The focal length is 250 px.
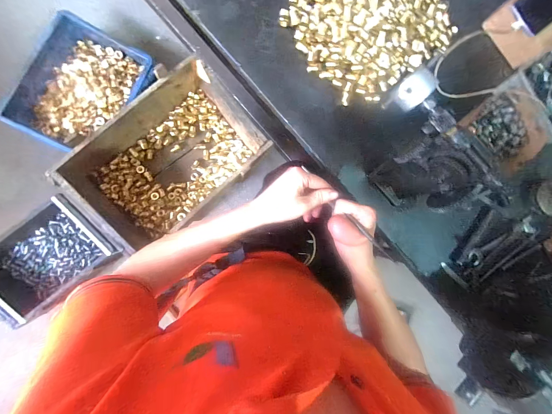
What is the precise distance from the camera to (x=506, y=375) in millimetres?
427

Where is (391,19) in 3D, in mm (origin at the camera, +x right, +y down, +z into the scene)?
(207, -336, 440)

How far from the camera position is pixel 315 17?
17.39 inches

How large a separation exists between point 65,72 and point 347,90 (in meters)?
0.980

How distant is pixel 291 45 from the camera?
441 millimetres

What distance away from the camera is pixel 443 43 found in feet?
1.639

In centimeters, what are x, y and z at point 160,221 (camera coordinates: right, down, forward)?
(-26.2, 3.2, 55.6)

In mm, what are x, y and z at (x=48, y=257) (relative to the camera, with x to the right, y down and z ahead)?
(-769, 170, 832)

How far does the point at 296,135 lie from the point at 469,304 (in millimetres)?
488

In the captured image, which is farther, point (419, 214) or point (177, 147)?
point (177, 147)

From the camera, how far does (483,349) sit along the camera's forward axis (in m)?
0.462

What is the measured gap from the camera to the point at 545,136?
48.3cm

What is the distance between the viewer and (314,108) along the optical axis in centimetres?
46.1

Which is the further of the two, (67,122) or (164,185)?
(67,122)

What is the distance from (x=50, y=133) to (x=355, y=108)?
0.984m

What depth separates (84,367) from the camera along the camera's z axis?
18.6 cm

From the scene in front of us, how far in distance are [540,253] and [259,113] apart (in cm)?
67.2

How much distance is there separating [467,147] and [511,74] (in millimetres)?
349

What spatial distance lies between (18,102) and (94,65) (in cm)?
26.6

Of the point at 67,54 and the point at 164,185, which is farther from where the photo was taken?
the point at 67,54

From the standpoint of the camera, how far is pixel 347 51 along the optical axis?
0.435 metres

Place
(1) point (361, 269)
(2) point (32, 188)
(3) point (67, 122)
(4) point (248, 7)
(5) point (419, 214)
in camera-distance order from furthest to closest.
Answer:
1. (2) point (32, 188)
2. (3) point (67, 122)
3. (5) point (419, 214)
4. (4) point (248, 7)
5. (1) point (361, 269)

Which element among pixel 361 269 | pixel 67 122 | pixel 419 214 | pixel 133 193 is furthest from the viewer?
pixel 67 122
